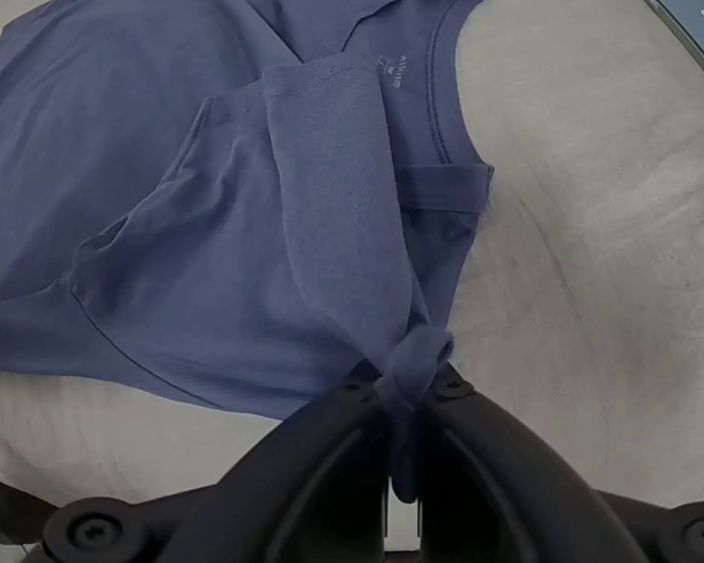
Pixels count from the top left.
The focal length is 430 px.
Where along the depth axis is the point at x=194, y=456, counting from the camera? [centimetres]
17.9

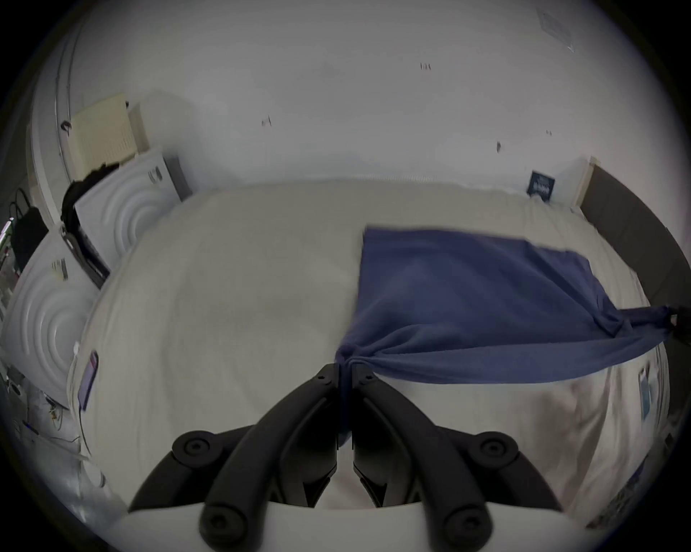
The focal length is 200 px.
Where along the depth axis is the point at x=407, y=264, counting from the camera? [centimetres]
31.3

